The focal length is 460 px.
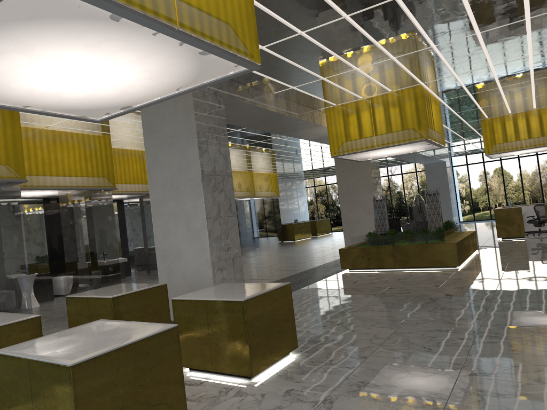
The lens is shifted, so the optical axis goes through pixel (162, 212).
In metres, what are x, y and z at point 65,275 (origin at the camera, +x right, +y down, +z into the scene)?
(-3.86, 2.53, 18.04)

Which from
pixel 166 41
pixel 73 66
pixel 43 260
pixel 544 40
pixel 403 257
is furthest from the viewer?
pixel 43 260

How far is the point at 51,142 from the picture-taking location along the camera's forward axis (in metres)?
14.9

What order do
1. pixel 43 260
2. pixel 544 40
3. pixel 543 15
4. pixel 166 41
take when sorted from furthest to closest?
pixel 43 260 → pixel 544 40 → pixel 543 15 → pixel 166 41

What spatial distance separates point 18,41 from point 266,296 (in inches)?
187

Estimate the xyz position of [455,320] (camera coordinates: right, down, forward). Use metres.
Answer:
(5.37, 1.99, 8.37)

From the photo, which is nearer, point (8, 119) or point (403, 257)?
point (8, 119)

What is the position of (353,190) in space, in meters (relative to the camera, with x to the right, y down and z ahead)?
(9.02, -0.99, 21.49)

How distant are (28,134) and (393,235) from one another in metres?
12.7

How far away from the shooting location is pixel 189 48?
4926 millimetres

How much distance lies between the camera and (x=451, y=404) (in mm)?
4984

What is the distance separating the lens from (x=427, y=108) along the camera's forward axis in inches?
581

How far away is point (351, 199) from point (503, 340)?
1532 cm

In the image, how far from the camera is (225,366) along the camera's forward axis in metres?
6.48

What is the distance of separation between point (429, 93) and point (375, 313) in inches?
379

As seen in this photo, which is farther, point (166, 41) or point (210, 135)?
point (210, 135)

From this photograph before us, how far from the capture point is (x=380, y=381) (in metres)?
5.83

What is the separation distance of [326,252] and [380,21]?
17.4 meters

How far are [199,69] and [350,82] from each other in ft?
30.7

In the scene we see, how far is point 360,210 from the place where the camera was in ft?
70.0

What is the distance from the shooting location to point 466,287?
445 inches

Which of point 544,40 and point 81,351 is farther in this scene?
point 544,40

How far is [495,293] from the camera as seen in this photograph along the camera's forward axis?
33.8 ft
